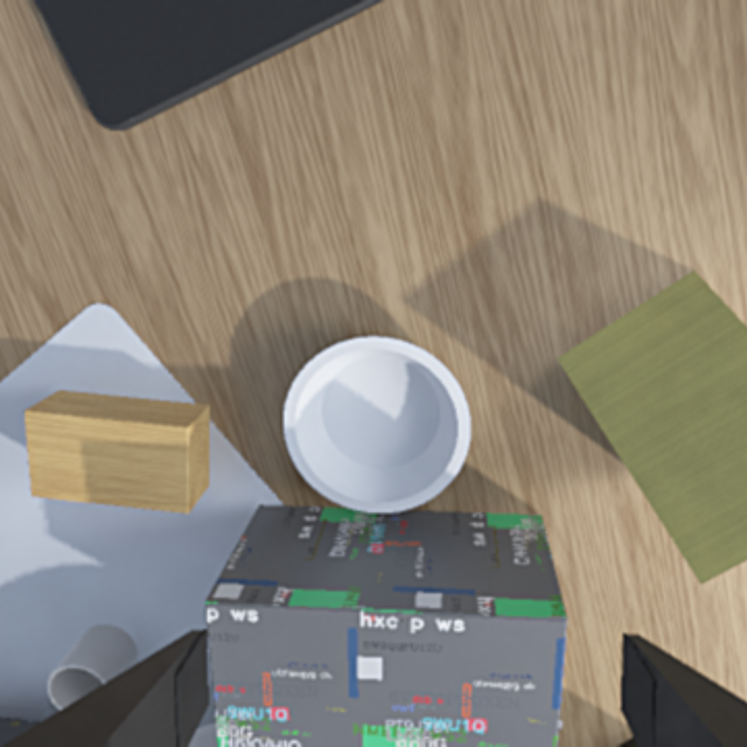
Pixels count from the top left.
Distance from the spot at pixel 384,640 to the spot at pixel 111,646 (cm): 17.1 centimetres
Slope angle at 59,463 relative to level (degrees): 0°
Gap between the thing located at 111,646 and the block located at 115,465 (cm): 8.6 centimetres
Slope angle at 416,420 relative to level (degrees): 0°
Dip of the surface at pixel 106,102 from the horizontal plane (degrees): 0°
